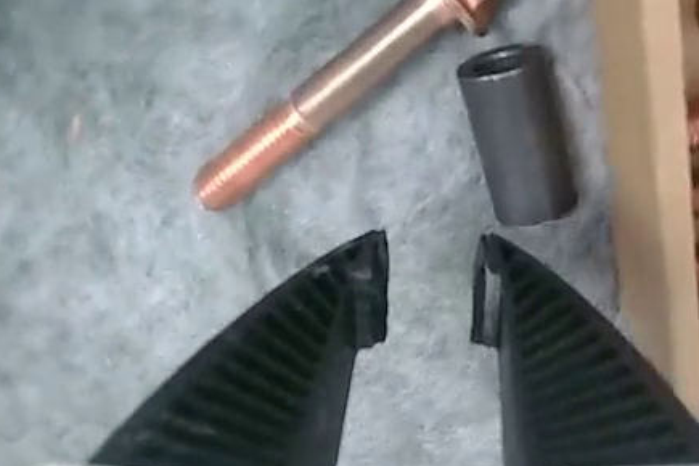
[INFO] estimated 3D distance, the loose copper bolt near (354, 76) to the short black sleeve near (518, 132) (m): 0.03
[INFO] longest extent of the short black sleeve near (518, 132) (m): 0.04
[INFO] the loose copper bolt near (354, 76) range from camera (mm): 139
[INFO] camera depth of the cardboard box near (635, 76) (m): 0.12
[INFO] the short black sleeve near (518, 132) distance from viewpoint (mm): 140
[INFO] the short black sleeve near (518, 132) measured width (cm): 2
